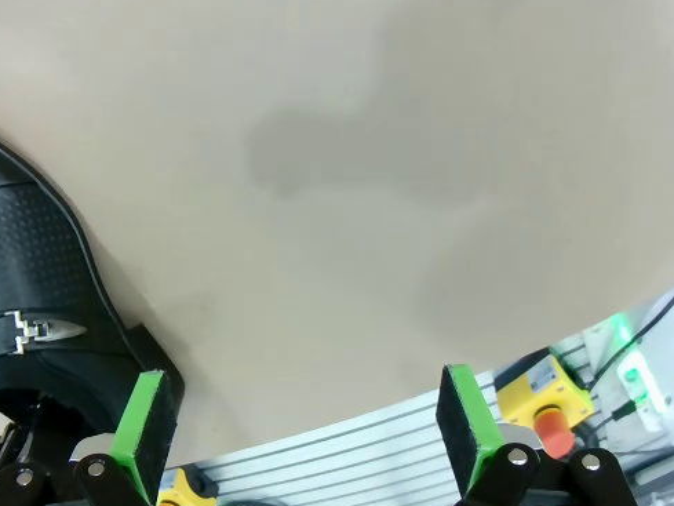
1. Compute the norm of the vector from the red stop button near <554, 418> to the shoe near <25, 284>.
44.8 cm
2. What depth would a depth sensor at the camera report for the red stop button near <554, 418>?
43.0 cm
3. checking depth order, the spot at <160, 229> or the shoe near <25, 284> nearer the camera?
The shoe near <25, 284>
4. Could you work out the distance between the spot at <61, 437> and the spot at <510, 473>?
27.5 cm
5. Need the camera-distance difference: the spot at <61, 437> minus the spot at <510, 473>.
17.2 cm
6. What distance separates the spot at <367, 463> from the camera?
59.5 cm
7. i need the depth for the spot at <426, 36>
22.1 cm
